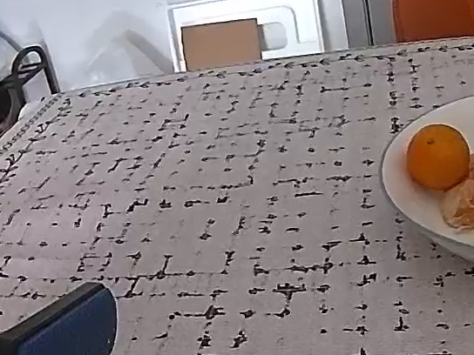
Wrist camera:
<question>would the larger orange fruit @ <439, 154> be more than 4 in across</question>
<answer>No</answer>
<question>So how far away from us is the larger orange fruit @ <439, 154> in this picture, in inches?</question>
<answer>16.0 in</answer>
